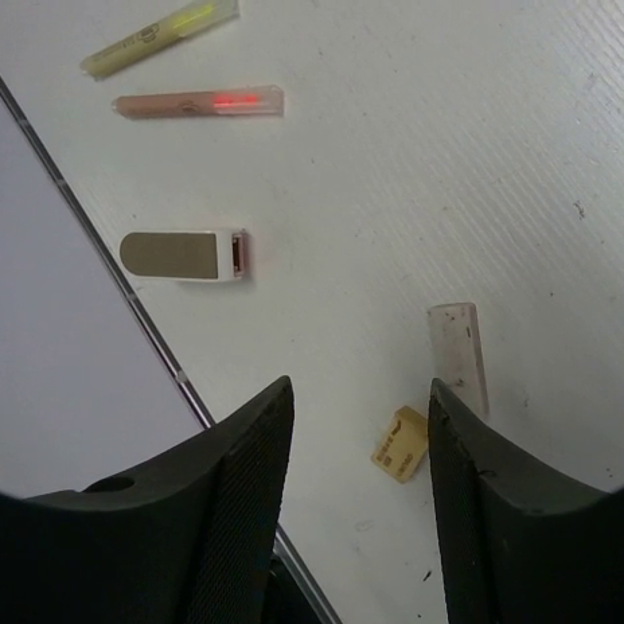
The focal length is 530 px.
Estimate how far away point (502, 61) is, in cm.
21.7
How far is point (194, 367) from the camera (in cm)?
33.5
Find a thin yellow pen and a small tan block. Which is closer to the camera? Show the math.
Thin yellow pen: at (123, 50), depth ≈ 29.5 cm
Small tan block: at (401, 451), depth ≈ 26.3 cm
Compare the depths: 26.3 < 29.5
Closer: small tan block
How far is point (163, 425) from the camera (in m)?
0.359
